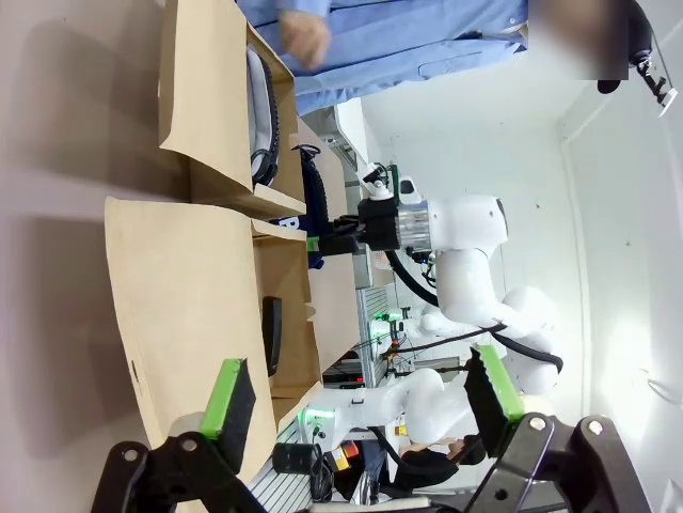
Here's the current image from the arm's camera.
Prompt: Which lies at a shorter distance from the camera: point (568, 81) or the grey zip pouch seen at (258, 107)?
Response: The grey zip pouch seen at (258, 107), I think.

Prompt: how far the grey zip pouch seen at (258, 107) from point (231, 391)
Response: roughly 39.7 cm

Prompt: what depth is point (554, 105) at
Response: Its depth is about 284.5 cm.

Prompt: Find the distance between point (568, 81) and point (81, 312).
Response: approx 337.9 cm

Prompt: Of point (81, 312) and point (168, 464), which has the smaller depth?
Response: Point (168, 464) is the nearer one.

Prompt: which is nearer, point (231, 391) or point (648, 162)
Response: Looks like point (231, 391).

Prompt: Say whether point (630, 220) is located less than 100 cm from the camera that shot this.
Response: No.

